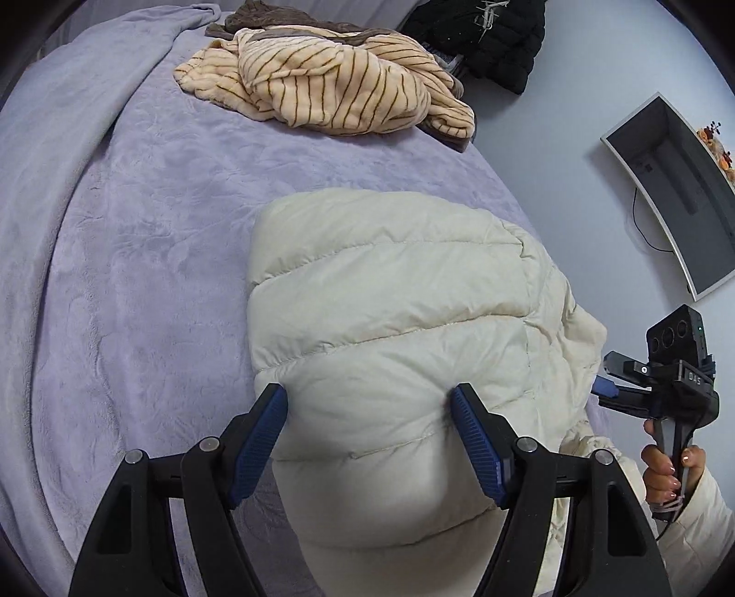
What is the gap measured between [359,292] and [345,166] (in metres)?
0.256

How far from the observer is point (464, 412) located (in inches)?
3.87

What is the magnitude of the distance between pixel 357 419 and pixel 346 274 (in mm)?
62

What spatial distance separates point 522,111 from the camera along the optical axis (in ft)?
3.435

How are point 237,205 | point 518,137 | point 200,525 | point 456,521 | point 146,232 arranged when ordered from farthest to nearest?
point 518,137, point 237,205, point 146,232, point 456,521, point 200,525

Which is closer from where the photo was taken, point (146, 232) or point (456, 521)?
point (456, 521)

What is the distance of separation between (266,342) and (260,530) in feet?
0.423

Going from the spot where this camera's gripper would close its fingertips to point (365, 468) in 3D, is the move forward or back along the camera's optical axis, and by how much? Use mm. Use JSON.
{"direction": "back", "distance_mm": 27}

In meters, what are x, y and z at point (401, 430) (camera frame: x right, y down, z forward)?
(0.012, 0.046, 0.105)

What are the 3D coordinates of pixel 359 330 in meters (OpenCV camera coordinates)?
(-0.004, 0.007, 0.115)

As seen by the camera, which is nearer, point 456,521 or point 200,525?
point 200,525

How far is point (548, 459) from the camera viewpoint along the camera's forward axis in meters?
0.061

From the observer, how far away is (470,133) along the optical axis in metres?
0.457

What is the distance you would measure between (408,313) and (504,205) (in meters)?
0.453

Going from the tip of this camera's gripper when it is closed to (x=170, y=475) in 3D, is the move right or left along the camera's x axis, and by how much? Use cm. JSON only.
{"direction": "left", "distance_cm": 5.8}

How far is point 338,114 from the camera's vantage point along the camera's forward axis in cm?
30.6

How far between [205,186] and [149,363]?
16.4cm

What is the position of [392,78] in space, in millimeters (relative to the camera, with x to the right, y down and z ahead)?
(31, -324, 289)

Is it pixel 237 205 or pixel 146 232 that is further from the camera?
pixel 237 205

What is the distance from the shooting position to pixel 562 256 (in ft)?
3.406

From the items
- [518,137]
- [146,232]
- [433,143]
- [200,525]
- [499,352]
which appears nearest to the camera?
[200,525]

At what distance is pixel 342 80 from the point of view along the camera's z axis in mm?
267

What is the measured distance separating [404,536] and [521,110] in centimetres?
170.4

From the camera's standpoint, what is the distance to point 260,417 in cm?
8.7

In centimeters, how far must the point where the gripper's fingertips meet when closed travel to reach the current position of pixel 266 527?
12.3

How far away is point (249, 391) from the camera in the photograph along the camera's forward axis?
0.171m

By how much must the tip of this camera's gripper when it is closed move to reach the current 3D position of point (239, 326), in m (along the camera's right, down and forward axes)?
(-0.092, -0.026, 0.053)
